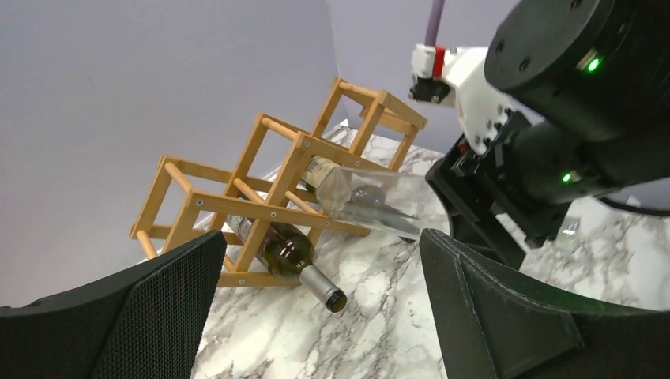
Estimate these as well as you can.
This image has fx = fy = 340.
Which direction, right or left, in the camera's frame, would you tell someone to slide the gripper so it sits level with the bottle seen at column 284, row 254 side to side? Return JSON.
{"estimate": "left"}
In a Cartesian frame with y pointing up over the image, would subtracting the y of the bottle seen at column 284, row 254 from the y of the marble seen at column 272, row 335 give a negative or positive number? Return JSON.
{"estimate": "negative"}
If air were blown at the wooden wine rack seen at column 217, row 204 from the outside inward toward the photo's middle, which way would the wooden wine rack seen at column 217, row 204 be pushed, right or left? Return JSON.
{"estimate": "right"}
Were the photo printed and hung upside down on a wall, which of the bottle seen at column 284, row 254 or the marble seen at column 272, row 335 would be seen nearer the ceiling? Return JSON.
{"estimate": "the marble"}
